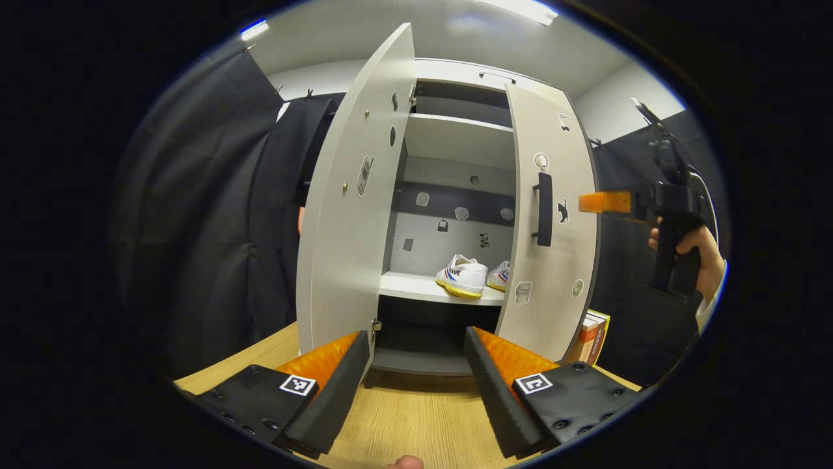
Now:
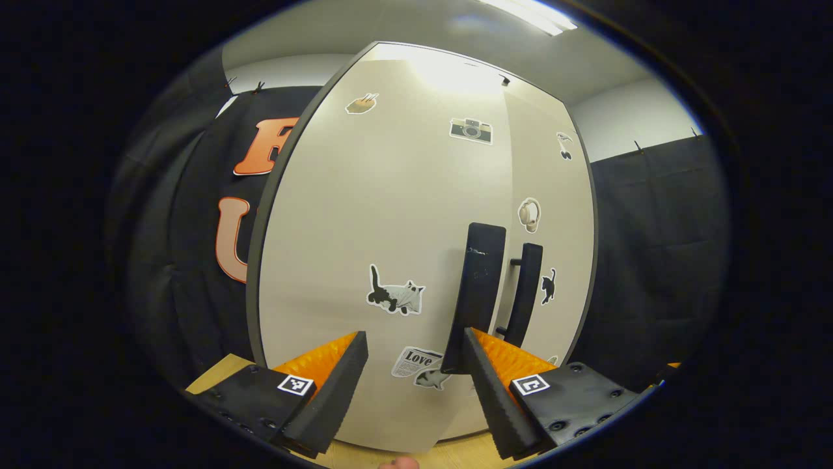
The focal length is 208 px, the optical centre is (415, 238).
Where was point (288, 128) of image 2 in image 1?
hidden
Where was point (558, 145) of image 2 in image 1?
[558, 121]
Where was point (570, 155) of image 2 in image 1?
[568, 128]
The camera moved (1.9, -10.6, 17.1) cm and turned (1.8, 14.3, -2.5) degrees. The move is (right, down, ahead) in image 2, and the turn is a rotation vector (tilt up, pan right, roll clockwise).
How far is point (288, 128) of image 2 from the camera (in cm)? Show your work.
Match in image 1: hidden, so can't triangulate
Estimated depth ~ 59.8 cm
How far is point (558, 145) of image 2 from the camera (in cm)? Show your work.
Match in image 1: (558, 121)
Lens distortion: too large to triangulate
Estimated depth ~ 28.2 cm
